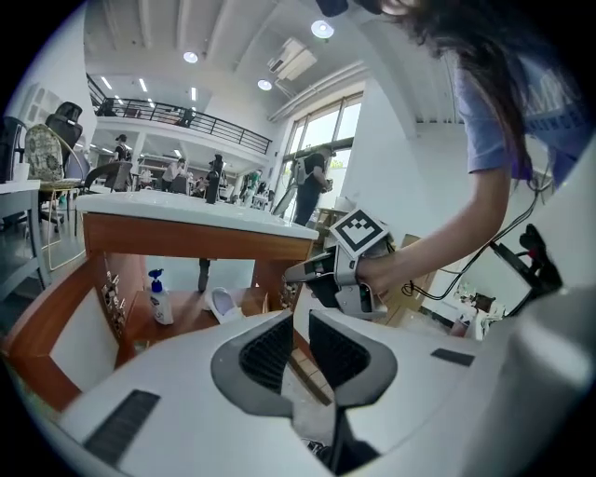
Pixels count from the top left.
Q1. Compute the depth of the point at (330, 337) in camera coordinates. (in meters)
A1. 0.08 meters or so.

Q2. How far back from the lens is the point at (417, 152) (meters)?
A2. It's about 1.61 meters away.

Q3. Given 1.3 meters, is the point at (402, 169) nearer the camera than that?
A3. nope

Q4. Camera-to-point at (361, 136) range (meters)?
A4. I'd say 2.36 meters.

Q5. Guess how far the point at (323, 199) is from the lens. (in meters)
A5. I'd say 3.55 meters.

Q6. what is distance of the point at (331, 264) to the camera
(in meters)
A6. The depth is 0.21 meters.

Q7. The point at (324, 364) — depth (meters)?
A7. Approximately 0.08 meters.

